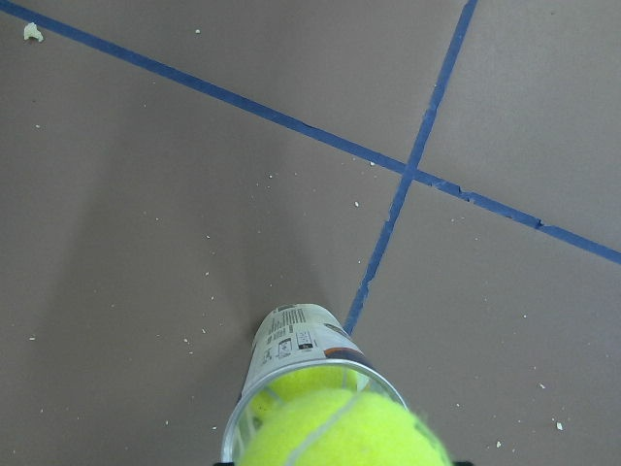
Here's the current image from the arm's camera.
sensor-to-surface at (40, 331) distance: 37.3 cm.
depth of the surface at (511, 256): 39.8 cm.
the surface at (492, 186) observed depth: 39.7 cm.
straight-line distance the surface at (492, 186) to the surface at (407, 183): 7.6 cm.
